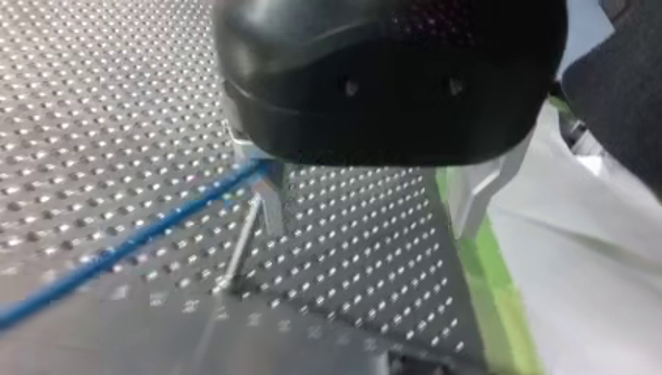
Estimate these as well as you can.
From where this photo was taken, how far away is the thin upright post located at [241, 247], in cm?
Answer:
29.1 cm.
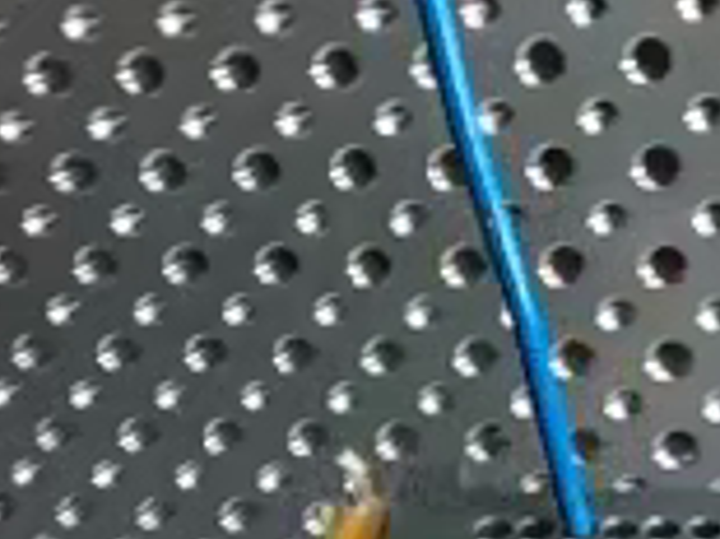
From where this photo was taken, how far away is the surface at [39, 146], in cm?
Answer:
30.2 cm.
